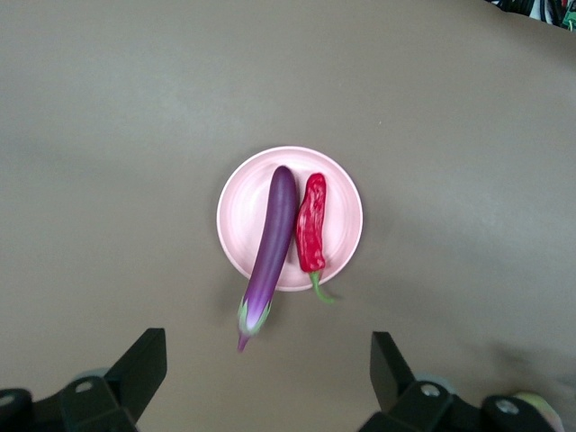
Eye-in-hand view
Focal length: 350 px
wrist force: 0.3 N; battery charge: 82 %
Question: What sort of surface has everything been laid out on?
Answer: A plain, smooth greyish surface

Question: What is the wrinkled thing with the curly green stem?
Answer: It looks like a red chili pepper.

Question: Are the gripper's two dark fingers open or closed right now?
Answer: Open, spread apart

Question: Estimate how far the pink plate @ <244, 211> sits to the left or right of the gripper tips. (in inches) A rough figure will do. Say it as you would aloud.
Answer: left two inches

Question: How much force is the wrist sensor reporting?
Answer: 0.3 N

